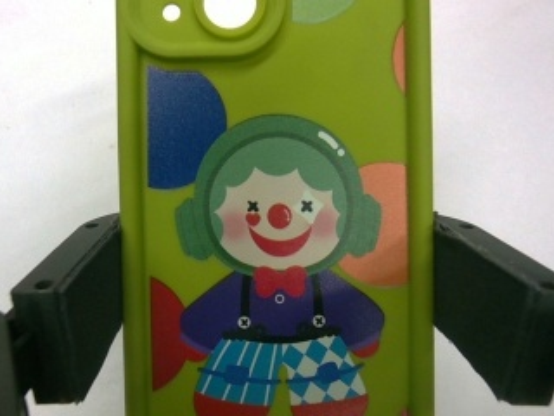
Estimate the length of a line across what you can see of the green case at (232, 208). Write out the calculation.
Real size ≈ 6.8 cm
Edges: (122, 208), (431, 208)
Size in pixels = 431 − 122 = 309 px
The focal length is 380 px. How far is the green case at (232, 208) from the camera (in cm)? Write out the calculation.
Distance = focal length × real size / size in pixels = 380 × 6.8 / 309 = 8.4 cm
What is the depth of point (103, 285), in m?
0.07
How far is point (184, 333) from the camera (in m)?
0.08
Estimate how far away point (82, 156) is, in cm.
18.5
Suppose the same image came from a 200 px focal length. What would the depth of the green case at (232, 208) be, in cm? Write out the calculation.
Distance = focal length × real size / size in pixels = 200 × 6.8 / 309 = 4.4 cm
